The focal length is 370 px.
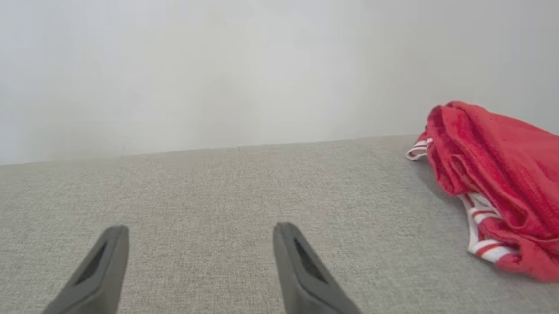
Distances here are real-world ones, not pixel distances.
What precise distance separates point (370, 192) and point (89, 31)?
0.42 metres

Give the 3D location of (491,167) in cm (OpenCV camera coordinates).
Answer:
(13.6, 0.9, 26.4)

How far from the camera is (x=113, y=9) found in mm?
484

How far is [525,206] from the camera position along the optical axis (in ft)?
0.75

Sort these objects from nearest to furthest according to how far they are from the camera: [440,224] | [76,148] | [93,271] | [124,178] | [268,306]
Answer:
[93,271] → [268,306] → [440,224] → [124,178] → [76,148]

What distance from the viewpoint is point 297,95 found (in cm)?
56.0

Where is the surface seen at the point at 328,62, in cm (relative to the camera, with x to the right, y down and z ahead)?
(6.4, -12.6, 54.9)

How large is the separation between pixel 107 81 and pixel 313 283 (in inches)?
20.34

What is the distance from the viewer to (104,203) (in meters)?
0.26

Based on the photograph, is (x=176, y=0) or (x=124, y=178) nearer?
(x=124, y=178)

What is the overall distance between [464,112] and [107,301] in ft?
0.99

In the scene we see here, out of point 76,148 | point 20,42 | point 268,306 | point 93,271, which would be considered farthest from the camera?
point 76,148

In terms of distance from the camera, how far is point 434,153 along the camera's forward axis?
304 millimetres

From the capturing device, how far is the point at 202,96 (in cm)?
54.0

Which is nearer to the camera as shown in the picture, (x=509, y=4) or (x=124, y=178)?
(x=124, y=178)

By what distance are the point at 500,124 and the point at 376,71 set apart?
0.884 ft

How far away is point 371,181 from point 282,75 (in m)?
0.28

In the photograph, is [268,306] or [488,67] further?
[488,67]

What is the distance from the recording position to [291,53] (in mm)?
537

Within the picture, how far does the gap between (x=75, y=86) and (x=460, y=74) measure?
0.54 meters

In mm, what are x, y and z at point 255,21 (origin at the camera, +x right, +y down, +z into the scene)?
(-34, -175, 516)

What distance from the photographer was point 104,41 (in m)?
0.49

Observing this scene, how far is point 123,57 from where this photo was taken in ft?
1.66
